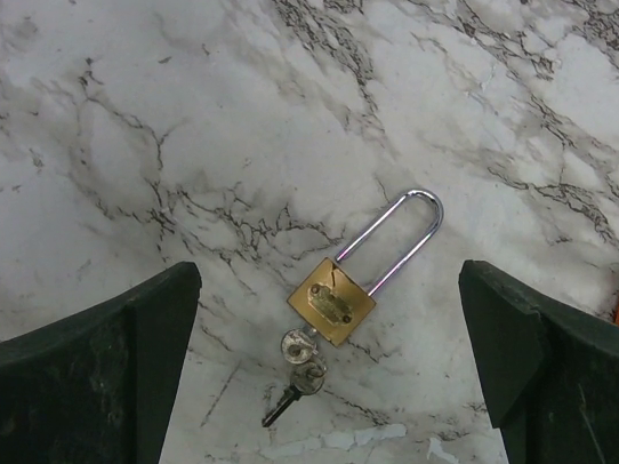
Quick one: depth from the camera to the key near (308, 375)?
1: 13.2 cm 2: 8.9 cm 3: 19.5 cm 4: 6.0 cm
3
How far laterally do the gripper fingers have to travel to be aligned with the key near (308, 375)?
left: 1.1 cm
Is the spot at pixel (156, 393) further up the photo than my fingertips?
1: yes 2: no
2
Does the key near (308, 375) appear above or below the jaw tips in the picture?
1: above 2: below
2
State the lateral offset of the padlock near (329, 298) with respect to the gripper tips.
left: 0.2 cm
